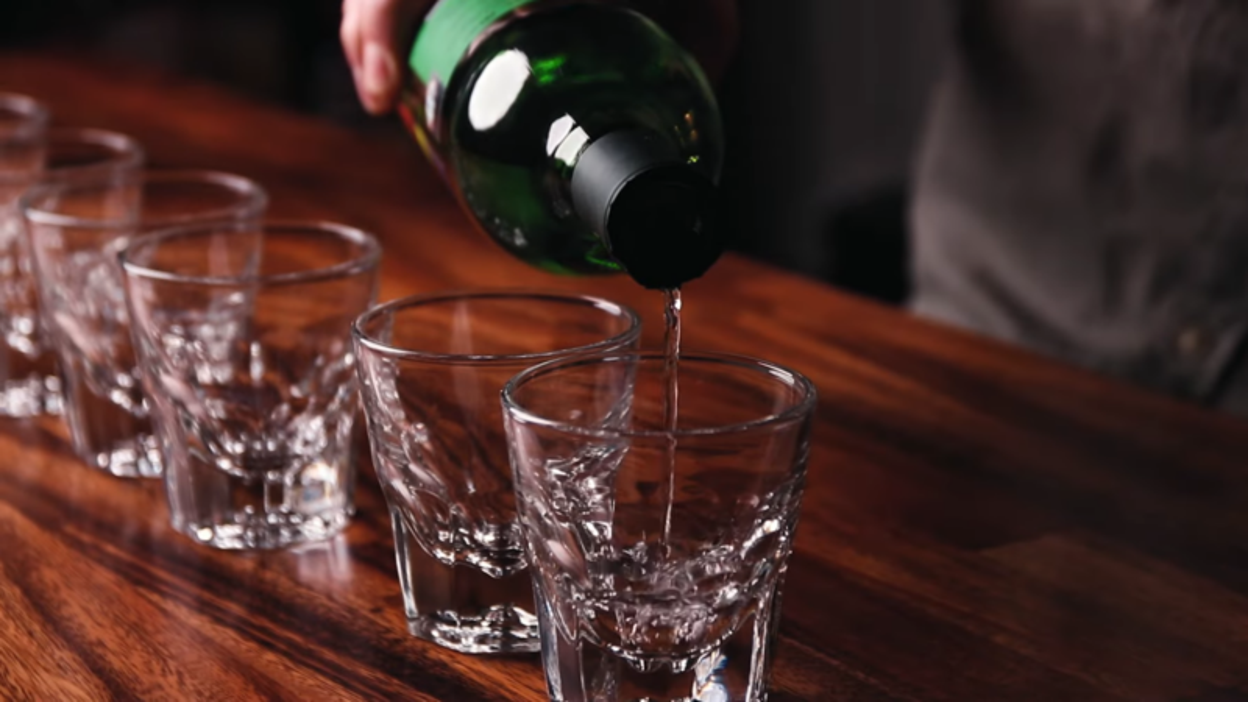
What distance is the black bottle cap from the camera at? 456 mm
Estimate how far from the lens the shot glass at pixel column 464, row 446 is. 494 mm
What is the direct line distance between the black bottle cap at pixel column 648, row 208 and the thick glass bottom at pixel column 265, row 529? 153 mm
